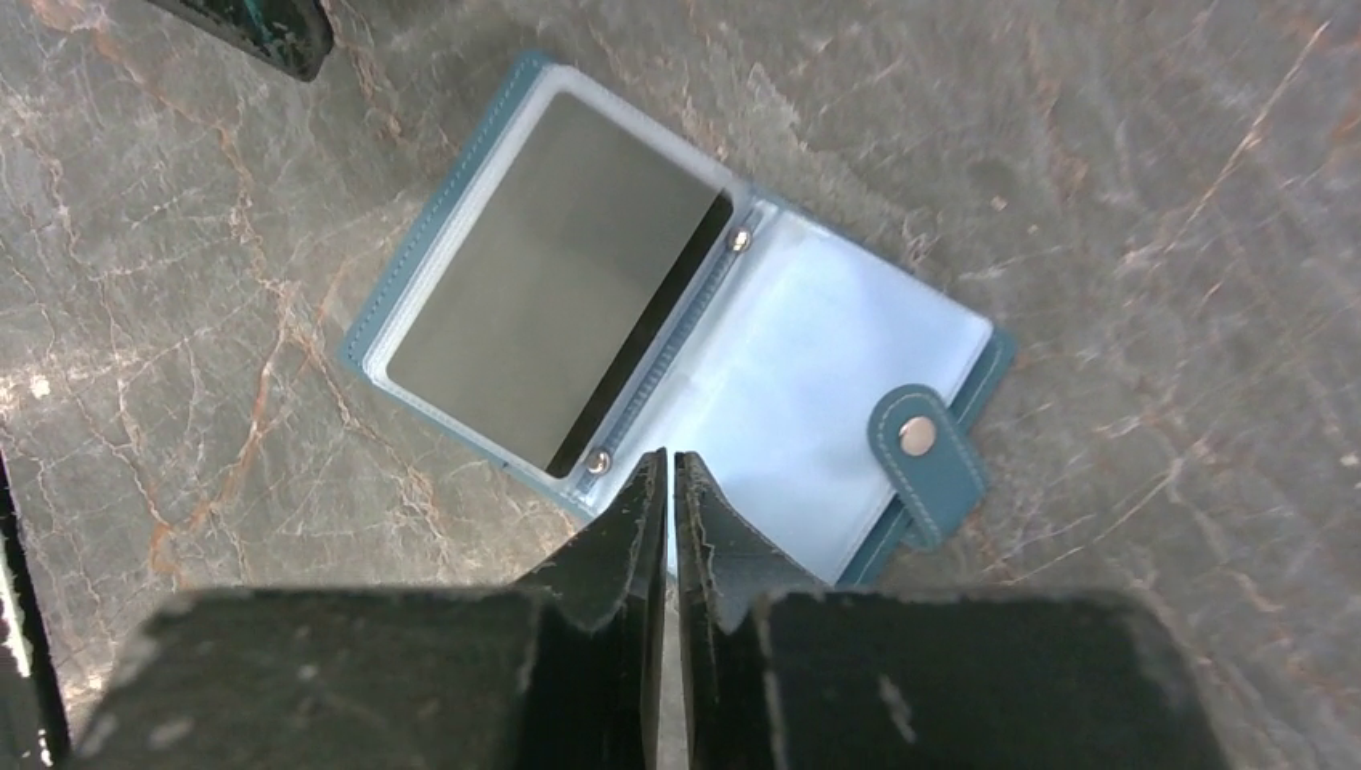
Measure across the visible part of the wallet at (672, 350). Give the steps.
Real span ≈ 16.3 cm
Edge pixels: (429, 203), (959, 524)
Apparent span = √((959 − 429)² + (524 − 203)²) = 620 px
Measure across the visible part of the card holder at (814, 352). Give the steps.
Real span ≈ 16.3 cm
Edge pixels: (430, 204), (959, 524)
Apparent span = √((959 − 430)² + (524 − 204)²) = 618 px
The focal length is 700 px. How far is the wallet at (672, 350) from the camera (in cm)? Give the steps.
Distance from the camera = focal length × real span / apparent span = 700 × 16.3 / 620 = 18.4 cm
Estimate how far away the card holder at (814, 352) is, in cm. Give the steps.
Distance from the camera = focal length × real span / apparent span = 700 × 16.3 / 618 = 18.5 cm
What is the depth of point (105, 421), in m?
0.204
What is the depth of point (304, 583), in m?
0.199
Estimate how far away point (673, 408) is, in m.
0.186
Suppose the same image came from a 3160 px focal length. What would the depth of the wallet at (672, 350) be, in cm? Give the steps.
Distance from the camera = focal length × real span / apparent span = 3160 × 16.3 / 620 = 83.1 cm
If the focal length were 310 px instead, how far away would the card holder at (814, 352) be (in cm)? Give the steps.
Distance from the camera = focal length × real span / apparent span = 310 × 16.3 / 618 = 8.2 cm
